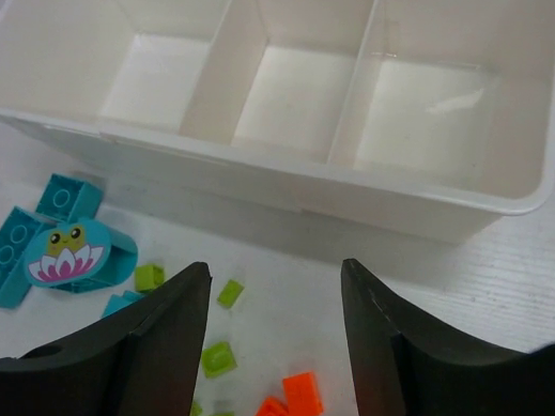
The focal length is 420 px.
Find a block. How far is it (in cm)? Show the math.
Position in the image: (301, 387)
Edge pixels: (287, 400), (318, 392)
Apparent span = √((318 - 287)² + (400 - 392)²) = 32 px
Actual span ≈ 1.7 cm
Depth = focal length · actual span / apparent span = 420 · 1.7 / 32 = 22.3 cm
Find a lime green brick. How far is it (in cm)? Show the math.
Position in the image: (234, 289)
Edge pixels: (222, 305), (237, 283)
Apparent span = √((237 - 222)² + (305 - 283)²) = 27 px
Actual span ≈ 1.6 cm
Depth = focal length · actual span / apparent span = 420 · 1.6 / 27 = 24.9 cm
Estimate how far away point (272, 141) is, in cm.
28.2
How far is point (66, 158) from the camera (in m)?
0.324
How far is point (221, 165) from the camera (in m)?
0.196
